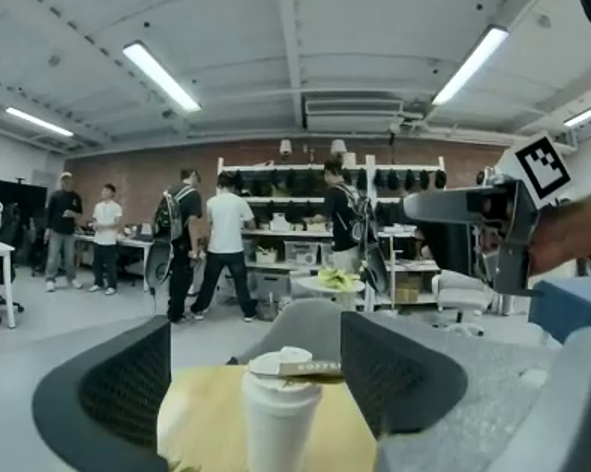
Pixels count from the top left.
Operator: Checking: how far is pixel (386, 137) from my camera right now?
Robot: That's 3333 millimeters.
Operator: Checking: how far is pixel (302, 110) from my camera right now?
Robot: That's 2905 millimeters.
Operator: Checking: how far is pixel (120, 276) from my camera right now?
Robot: That's 3243 millimeters.
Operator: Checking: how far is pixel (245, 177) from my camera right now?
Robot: That's 2910 millimeters.
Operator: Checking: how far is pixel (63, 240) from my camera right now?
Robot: That's 2253 millimeters.
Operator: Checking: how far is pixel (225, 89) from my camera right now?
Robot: That's 2509 millimeters.
